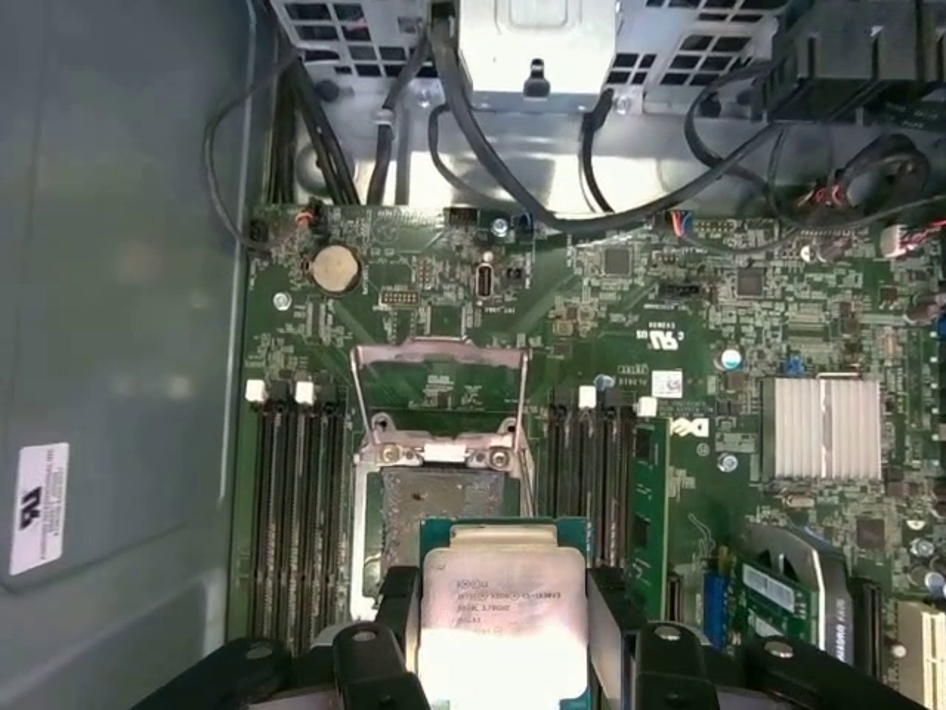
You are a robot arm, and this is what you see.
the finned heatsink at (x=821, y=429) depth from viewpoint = 24 centimeters
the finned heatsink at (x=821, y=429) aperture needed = 5 centimeters
